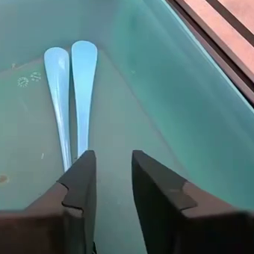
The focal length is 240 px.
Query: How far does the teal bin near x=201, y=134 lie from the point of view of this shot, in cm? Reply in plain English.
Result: The camera sees the teal bin near x=201, y=134 at a depth of 15.9cm.
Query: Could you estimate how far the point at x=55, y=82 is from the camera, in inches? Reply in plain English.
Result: The point at x=55, y=82 is at a depth of 6.4in.
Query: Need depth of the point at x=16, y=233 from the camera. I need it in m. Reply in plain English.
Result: The point at x=16, y=233 appears at a camera distance of 0.037m.
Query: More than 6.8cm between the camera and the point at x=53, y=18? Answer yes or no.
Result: Yes
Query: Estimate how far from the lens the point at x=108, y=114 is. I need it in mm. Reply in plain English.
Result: The range from the camera to the point at x=108, y=114 is 169mm.
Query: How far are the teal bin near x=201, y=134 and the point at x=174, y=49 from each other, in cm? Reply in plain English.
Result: A string stretched from the teal bin near x=201, y=134 to the point at x=174, y=49 would measure 5.4cm.
